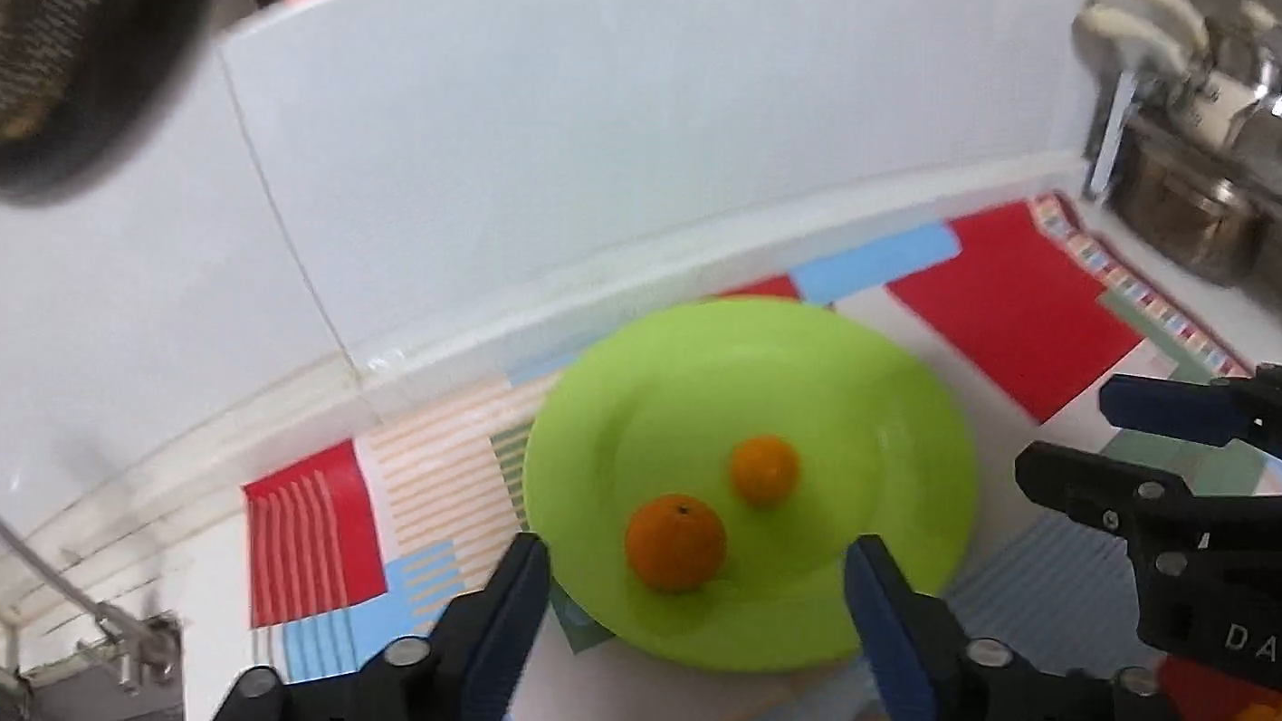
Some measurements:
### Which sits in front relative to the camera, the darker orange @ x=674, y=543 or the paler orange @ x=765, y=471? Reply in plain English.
Of the two, the darker orange @ x=674, y=543 and the paler orange @ x=765, y=471, the one nearest the camera is the darker orange.

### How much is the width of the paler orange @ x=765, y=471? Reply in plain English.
The width of the paler orange @ x=765, y=471 is 1.3 inches.

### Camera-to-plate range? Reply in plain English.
In this image, the depth of the plate is roughly 11.5 inches.

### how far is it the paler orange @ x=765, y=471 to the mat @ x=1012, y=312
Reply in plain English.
The paler orange @ x=765, y=471 and the mat sit about 9.6 inches from each other.

